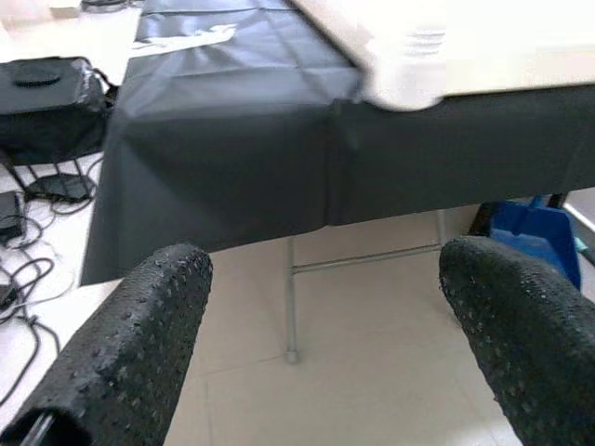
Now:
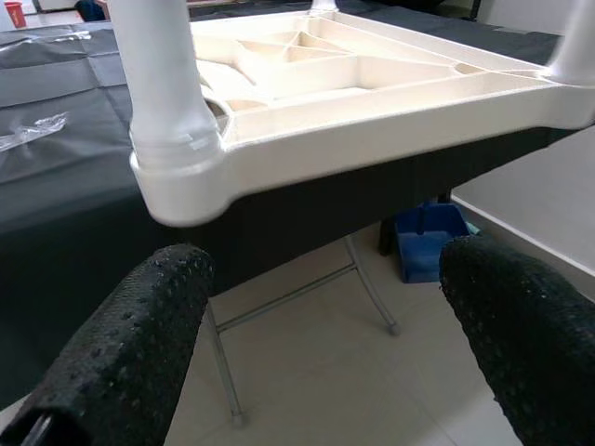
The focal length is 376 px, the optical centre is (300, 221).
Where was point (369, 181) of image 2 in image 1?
[517, 152]
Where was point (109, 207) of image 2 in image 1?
[274, 115]
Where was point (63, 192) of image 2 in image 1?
[235, 93]
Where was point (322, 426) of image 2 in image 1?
[367, 386]
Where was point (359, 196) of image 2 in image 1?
[500, 165]
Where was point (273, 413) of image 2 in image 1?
[324, 360]
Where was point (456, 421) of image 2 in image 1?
[505, 428]
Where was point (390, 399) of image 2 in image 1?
[440, 384]
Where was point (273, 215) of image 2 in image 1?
[413, 161]
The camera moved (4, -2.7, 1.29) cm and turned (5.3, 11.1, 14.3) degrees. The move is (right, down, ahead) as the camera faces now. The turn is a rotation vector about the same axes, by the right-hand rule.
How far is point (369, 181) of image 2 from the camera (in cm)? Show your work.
In image 1: (517, 152)
Lens distortion: small
With the camera's turn undone = (517, 152) rotated by (-5.3, -11.1, -14.3) degrees = (410, 153)
Shift in x = 410 − 369 = 41 px
Pixels from centre = 410 − 300 = 110 px
Depth = (focal length × move right − pixels from centre × move ahead) / shift = (376 × 4 − 110 × 1.29) / 41 = (1504 − 141.9) / 41 = 1362.1 / 41 = 33.2 cm
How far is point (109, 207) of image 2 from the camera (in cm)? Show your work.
In image 1: (274, 115)
Lens distortion: small
With the camera's turn undone = (274, 115) rotated by (-5.3, -11.1, -14.3) degrees = (179, 167)
Shift in x = 179 − 109 = 70 px
Pixels from centre = 179 − 300 = -121 px
Depth = (focal length × move right − pixels from centre × move ahead) / shift = (376 × 4 − (-121) × 1.29) / 70 = (1504 − (-156.09)) / 70 = 1660.09 / 70 = 23.7 cm
